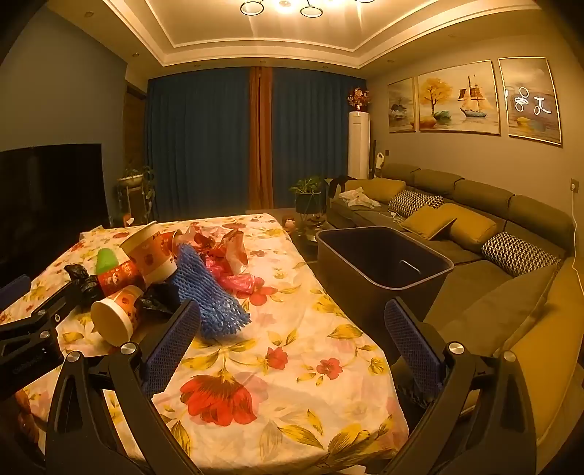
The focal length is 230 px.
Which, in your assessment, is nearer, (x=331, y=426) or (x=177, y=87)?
(x=331, y=426)

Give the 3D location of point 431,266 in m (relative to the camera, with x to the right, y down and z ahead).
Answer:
(0.303, 0.060, 0.415)

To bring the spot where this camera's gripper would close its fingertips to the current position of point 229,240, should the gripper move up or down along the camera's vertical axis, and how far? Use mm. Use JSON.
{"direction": "up", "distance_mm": 34}

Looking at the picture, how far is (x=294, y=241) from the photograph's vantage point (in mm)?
1357

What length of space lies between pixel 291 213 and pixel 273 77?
7.881ft

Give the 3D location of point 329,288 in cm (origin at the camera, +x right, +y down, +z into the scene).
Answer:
(7.1, 9.1, 40.6)

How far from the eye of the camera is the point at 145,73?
2082mm

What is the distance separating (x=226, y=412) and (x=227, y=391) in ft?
0.085

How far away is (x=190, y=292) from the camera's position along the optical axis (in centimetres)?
28.6

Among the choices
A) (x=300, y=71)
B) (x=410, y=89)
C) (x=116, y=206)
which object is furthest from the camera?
(x=300, y=71)

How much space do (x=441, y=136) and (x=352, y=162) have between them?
5.221 ft

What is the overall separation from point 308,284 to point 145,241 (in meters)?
0.271

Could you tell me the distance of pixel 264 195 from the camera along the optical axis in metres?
3.431

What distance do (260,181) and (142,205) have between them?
5.900 feet

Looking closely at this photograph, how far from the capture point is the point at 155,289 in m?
0.275

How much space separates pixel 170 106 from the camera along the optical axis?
2.646 m

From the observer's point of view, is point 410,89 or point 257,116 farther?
point 257,116

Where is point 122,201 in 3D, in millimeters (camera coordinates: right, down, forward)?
(-1816, -408, 1920)

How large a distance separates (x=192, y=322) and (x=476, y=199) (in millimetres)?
2184

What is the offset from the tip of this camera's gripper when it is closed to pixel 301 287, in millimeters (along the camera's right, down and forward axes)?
(18, 45, 250)

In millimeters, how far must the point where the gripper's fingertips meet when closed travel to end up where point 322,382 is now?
139

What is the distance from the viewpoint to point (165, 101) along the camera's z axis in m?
2.596

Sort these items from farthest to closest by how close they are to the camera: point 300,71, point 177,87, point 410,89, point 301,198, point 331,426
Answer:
point 300,71 → point 177,87 → point 410,89 → point 301,198 → point 331,426

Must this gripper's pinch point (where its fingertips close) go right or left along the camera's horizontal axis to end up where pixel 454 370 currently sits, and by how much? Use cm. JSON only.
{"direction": "right", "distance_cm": 5.1}

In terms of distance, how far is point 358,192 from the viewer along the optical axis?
2587 millimetres

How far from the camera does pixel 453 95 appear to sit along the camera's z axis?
1.565 meters

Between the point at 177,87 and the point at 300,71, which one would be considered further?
the point at 300,71
